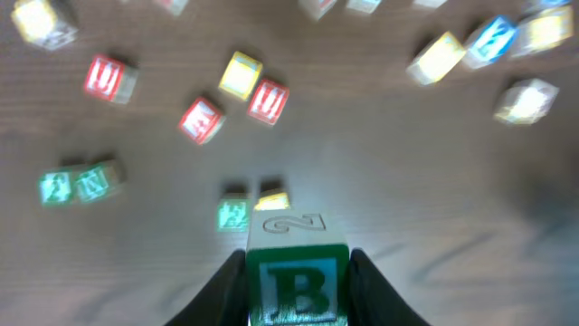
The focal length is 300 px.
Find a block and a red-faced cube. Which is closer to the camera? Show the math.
Block: pixel (298, 252), depth ~ 7.8 cm
Red-faced cube: pixel (270, 98), depth ~ 29.1 cm
Depths: 7.8 < 29.1
Answer: block
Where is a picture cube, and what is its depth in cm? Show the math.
Location: (111, 77)
Opposite edges: (104, 98), (118, 61)
Span in pixels = sqrt((118 - 104)**2 + (98 - 61)**2) = 40 px
Actual span ~ 3.9 cm
Depth = focal length * actual span / span in pixels = 300 * 3.9 / 40 = 29.2 cm
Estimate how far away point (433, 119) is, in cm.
33.1
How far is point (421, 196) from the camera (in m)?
0.341
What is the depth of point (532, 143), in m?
0.339
